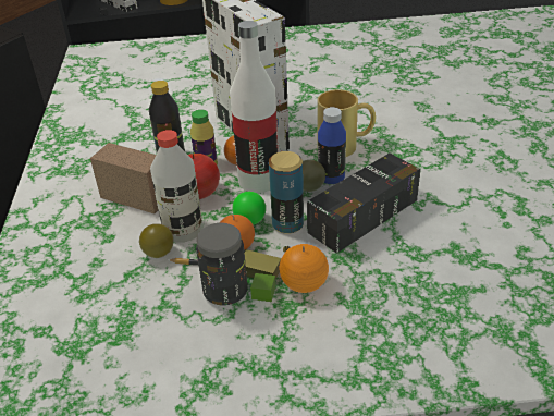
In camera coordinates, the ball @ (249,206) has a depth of 1053 mm.
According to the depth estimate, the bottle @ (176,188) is 996 mm from the camera.
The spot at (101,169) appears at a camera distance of 1115 mm.
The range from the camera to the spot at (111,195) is 1147 mm.
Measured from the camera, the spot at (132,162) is 1094 mm away.
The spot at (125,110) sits 1410 mm from the camera.
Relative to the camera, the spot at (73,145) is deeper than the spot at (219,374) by 451 mm.
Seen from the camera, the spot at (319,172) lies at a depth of 1123 mm.
